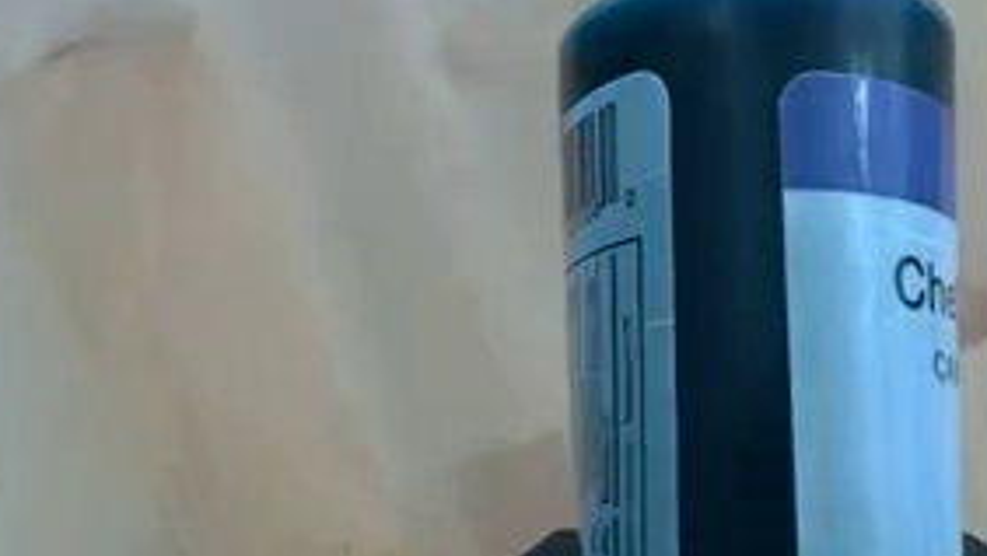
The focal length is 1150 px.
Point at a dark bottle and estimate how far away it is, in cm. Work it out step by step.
Location: (757, 71)
Edge pixels: (574, 401), (956, 398)
Size in the image = sqrt((956 - 574)**2 + (401 - 398)**2) = 382 px
Physical size ~ 2.8 cm
Depth = focal length * physical size / size in the image = 1150 * 2.8 / 382 = 8.4 cm
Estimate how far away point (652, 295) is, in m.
0.08
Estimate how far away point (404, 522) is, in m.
0.26
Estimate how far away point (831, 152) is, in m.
0.08
